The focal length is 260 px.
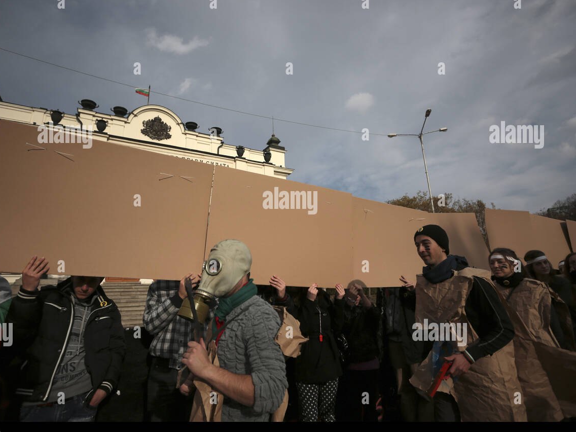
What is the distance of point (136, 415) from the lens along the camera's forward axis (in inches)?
156

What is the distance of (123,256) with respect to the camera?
2163 mm

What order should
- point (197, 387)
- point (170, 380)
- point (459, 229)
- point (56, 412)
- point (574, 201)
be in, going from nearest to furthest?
point (197, 387), point (56, 412), point (170, 380), point (459, 229), point (574, 201)

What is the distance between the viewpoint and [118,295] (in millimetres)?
12180

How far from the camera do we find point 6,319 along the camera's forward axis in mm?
1978

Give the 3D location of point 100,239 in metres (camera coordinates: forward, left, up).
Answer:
(2.11, 1.52, -0.19)

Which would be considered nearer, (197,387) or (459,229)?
(197,387)

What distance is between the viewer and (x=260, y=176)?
288cm

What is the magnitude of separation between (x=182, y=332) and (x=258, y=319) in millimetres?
1639

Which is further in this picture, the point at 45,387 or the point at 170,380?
the point at 170,380

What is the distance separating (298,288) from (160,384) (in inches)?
75.5

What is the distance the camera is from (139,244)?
7.29 ft

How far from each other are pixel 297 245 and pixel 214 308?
3.49 feet

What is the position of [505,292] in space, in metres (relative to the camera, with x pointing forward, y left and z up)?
(3.22, -2.75, -0.97)

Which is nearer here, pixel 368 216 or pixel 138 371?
pixel 368 216

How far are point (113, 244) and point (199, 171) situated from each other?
3.16ft

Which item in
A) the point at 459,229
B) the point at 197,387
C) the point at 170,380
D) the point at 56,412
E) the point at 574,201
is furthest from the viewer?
the point at 574,201

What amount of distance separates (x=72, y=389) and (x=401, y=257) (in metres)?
3.92

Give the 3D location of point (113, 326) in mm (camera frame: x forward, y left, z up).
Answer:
(2556, 1736, -1105)

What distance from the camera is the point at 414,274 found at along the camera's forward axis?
384cm

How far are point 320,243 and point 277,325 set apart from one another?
1.55m

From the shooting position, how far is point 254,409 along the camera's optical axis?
1.35 meters

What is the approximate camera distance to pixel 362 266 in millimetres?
3319
